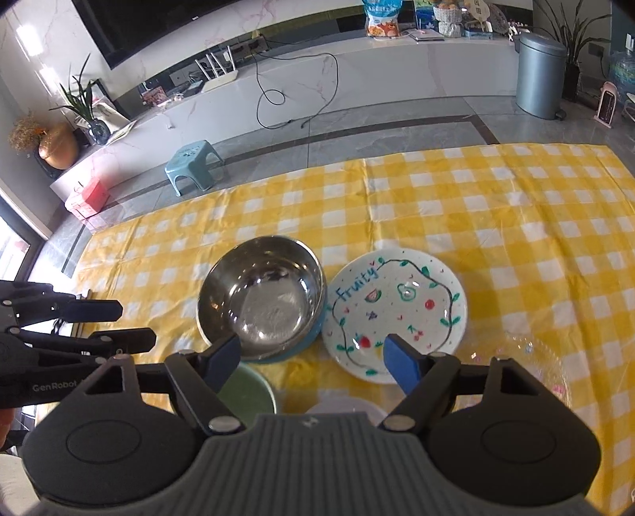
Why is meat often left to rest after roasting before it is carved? Resting helps the meat hold on to its juices when it is cut.
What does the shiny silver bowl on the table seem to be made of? Stainless steel
Compute the depth of the yellow checked cloth @ (495,221) in camera coordinates. The yellow checked cloth @ (495,221) sits about 323 mm away.
How far off is the green bowl @ (245,397) from whoever took this picture? 256 mm, roughly.
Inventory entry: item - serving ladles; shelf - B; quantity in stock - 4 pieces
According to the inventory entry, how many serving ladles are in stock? There are 4 pieces in stock.
what's the real distance the yellow checked cloth @ (495,221) to the teal stool @ (194,166) It's about 1208 mm.
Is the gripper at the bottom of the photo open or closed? The gripper is open.
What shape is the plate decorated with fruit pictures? The plate is round.
Which of these is closer to the viewer: the white plate @ (397,309) or the teal stool @ (194,166)? The white plate is closest.
